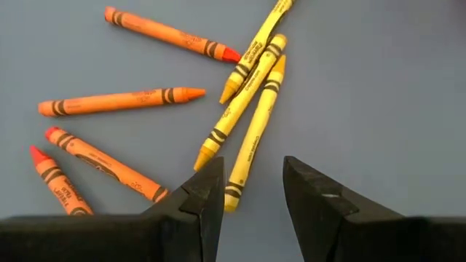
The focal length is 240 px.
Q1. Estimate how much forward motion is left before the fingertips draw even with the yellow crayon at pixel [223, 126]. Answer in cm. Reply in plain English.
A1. About 2.3 cm, forward only.

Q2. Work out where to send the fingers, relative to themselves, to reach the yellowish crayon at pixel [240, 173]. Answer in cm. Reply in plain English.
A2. 0.7 cm left, 0.6 cm down and 0.8 cm forward from the fingertips.

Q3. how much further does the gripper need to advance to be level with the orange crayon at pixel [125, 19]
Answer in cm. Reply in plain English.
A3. Something like 6.0 cm.

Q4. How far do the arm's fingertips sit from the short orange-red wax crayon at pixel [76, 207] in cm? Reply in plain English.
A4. That's about 9.1 cm.

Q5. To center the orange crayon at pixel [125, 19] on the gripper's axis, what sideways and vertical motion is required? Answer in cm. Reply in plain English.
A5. To line the gripper up with the orange crayon at pixel [125, 19] in its own frame, it should move 7.5 cm left and 6.9 cm up.

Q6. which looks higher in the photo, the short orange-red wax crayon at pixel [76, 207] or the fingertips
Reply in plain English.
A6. In the photo, the fingertips appear higher than the short orange-red wax crayon at pixel [76, 207].

